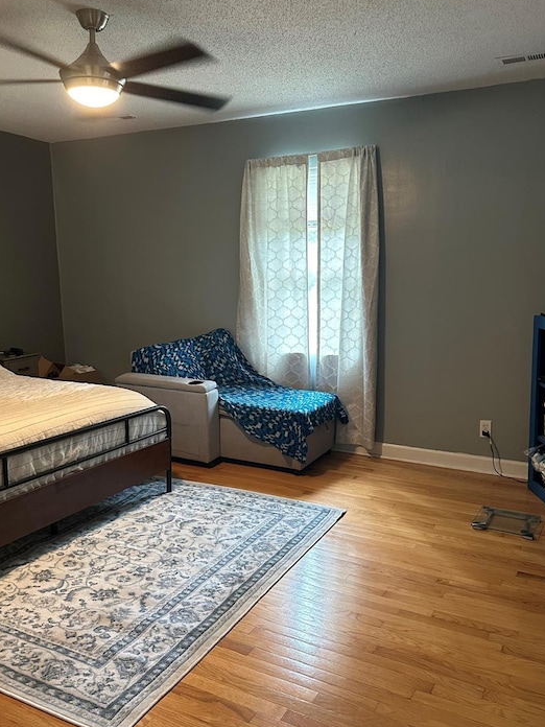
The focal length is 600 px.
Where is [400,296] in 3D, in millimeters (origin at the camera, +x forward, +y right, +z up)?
(4320, 916, 483)

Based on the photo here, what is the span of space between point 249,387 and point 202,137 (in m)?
2.10

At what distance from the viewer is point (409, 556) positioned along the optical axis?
118 inches

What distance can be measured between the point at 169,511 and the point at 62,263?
327 centimetres

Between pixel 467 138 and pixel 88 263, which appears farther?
pixel 88 263

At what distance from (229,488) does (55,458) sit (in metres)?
1.25

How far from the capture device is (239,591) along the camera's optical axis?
8.71 feet

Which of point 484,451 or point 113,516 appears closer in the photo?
point 113,516

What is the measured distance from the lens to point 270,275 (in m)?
4.72

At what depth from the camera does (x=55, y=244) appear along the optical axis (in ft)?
18.9

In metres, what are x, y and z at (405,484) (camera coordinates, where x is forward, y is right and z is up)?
(3.99, 0.88, -0.80)

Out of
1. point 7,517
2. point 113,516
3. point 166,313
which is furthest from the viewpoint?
point 166,313

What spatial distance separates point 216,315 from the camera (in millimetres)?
5100

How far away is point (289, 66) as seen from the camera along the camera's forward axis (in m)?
3.45

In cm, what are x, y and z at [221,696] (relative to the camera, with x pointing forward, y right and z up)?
(202, -17, -112)

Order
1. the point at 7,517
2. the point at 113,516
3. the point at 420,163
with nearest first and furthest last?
the point at 7,517 < the point at 113,516 < the point at 420,163

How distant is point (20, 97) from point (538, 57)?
128 inches

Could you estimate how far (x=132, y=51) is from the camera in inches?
127

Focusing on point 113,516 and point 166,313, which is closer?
point 113,516

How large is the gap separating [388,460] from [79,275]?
133 inches

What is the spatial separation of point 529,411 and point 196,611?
257cm

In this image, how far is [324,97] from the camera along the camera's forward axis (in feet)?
13.6

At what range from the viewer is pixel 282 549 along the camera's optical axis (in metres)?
3.04
